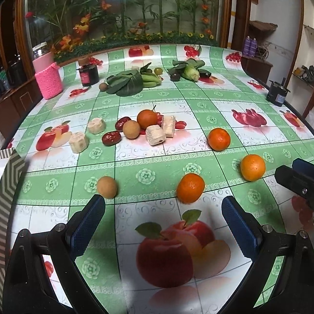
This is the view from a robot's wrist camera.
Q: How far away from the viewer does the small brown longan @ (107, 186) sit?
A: 0.148 m
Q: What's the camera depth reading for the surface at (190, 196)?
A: 0.137 m
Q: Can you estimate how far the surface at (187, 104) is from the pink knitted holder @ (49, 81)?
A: 0.402 m
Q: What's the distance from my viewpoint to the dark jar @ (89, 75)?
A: 0.349 m
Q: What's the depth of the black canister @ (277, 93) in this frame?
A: 0.287 m
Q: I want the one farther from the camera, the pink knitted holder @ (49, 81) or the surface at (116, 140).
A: the pink knitted holder @ (49, 81)
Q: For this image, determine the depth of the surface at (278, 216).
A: 0.127 m
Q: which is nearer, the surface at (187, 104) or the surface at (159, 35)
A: the surface at (187, 104)
